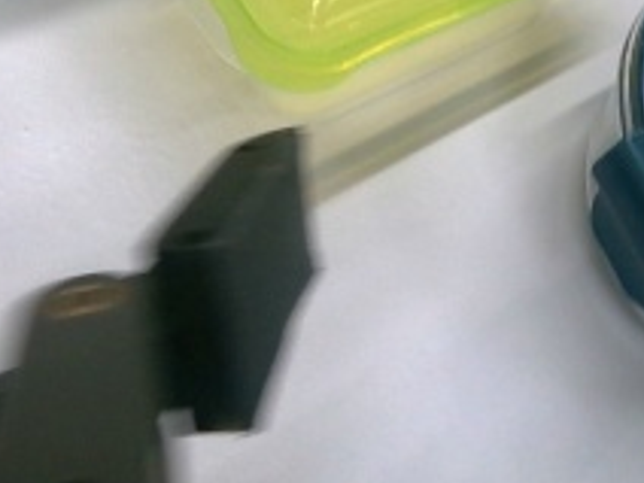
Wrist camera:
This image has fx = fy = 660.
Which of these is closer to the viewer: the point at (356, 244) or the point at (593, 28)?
the point at (356, 244)
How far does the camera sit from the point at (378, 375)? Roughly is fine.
19 centimeters
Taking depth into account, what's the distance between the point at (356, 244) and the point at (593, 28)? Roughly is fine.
14 centimeters
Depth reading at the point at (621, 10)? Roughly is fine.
25 centimeters
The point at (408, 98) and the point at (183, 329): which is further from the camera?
the point at (408, 98)
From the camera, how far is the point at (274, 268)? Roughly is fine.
9 centimeters
